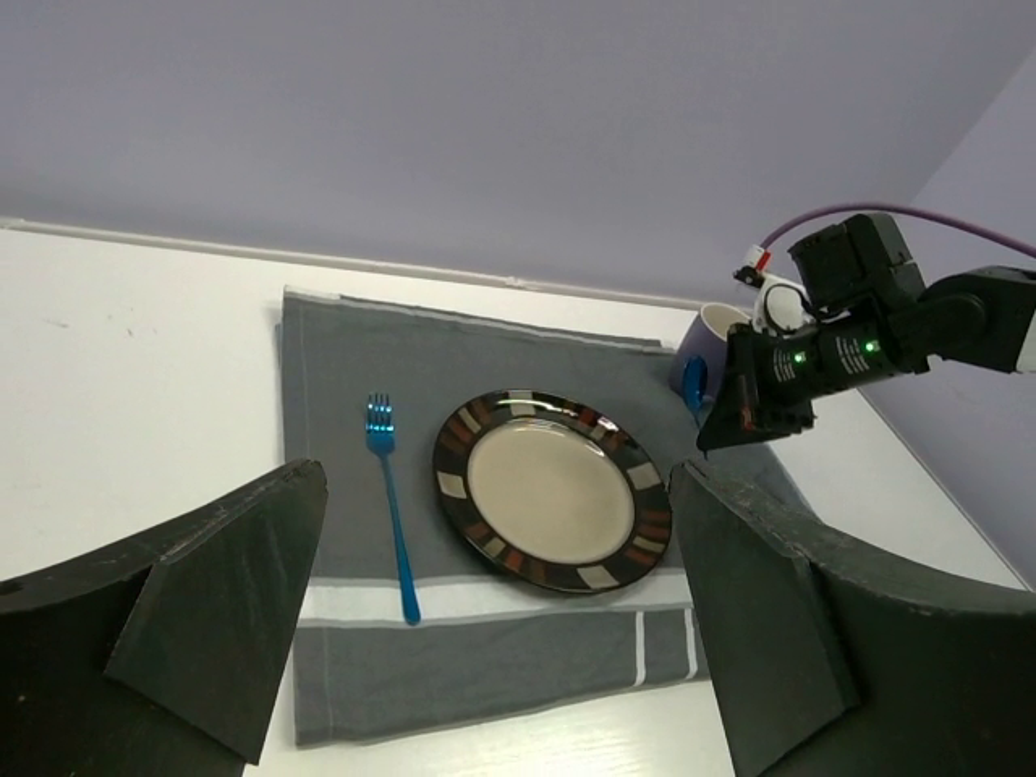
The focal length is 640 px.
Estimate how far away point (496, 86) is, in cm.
64.5
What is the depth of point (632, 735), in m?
0.44
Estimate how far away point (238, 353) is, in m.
0.57
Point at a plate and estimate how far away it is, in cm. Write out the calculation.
Pixel: (552, 492)
Opposite edges: (438, 434), (666, 548)
Size in the image = √((666 − 438)² + (548 − 434)²) = 255 px
True size ≈ 22.1 cm
Depth = focal length × true size / size in the image = 640 × 22.1 / 255 = 55.5 cm
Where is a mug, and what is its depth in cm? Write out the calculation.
Pixel: (703, 348)
Opposite edges: (684, 400), (725, 305)
Size in the image = √((725 − 684)² + (400 − 305)²) = 103 px
True size ≈ 12.2 cm
Depth = focal length × true size / size in the image = 640 × 12.2 / 103 = 75.8 cm
